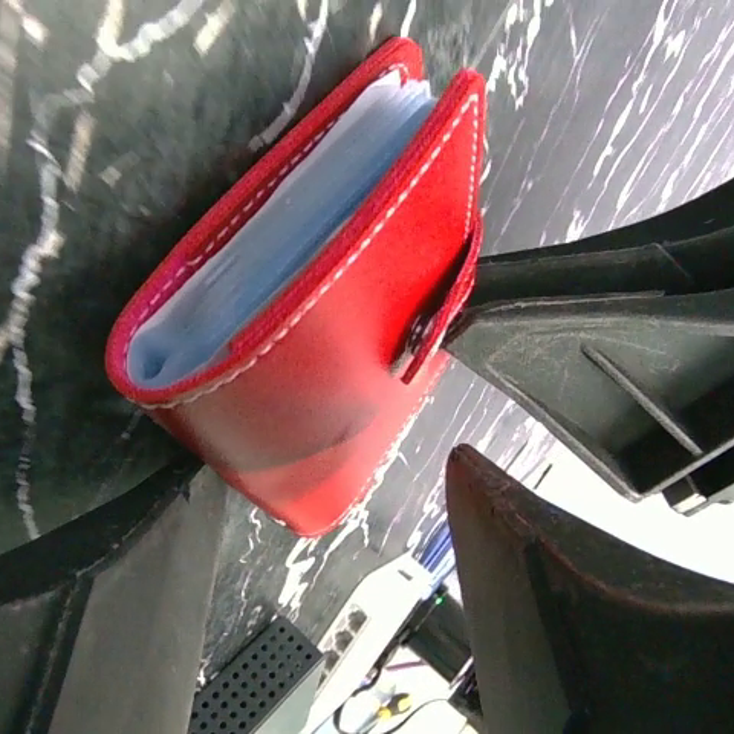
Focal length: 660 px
distance, fingertips to the card holder at column 294, row 412:
3.4 cm
